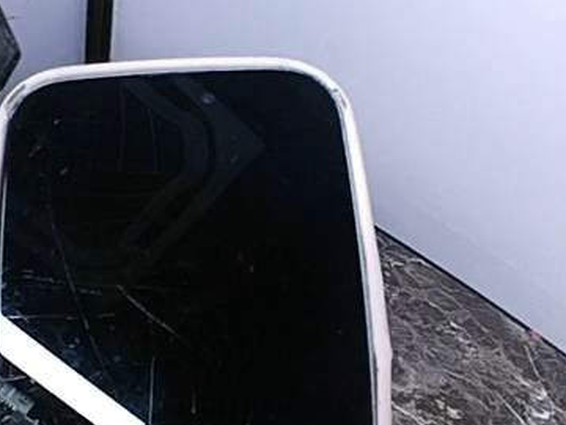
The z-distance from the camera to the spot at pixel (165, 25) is 28.7 inches.
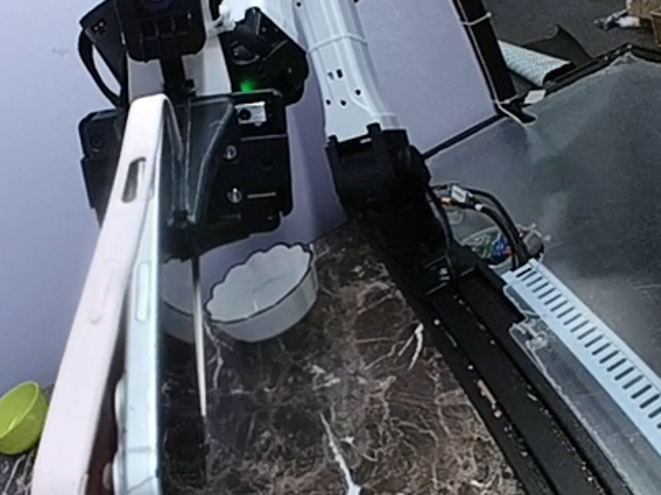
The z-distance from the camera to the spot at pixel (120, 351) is 4.4 inches.
